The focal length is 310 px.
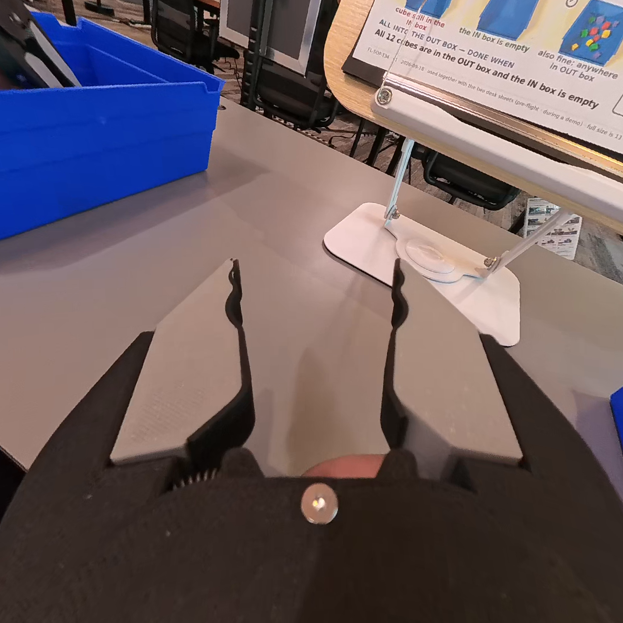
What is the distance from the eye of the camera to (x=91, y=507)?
0.184 ft

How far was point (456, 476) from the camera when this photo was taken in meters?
0.06

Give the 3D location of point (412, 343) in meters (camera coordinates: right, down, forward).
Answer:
(0.028, 0.008, 0.087)

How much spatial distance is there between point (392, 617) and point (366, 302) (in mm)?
259

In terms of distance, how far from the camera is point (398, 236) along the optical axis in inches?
14.96

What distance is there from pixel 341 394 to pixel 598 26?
0.965 ft

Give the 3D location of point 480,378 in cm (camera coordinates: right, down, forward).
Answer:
(4.2, 1.6, 7.7)

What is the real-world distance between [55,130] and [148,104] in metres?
0.08

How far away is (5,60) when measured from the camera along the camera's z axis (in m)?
0.22

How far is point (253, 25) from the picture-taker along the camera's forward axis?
1.988ft

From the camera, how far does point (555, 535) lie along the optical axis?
5.1 cm

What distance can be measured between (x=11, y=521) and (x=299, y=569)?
48 mm

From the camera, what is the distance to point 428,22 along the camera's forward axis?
21.6 centimetres

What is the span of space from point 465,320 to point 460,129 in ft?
0.61

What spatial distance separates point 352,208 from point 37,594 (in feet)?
1.40

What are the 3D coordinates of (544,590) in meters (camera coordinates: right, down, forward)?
(0.031, 0.037, 0.043)

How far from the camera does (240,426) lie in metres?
0.07

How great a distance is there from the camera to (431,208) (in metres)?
0.49
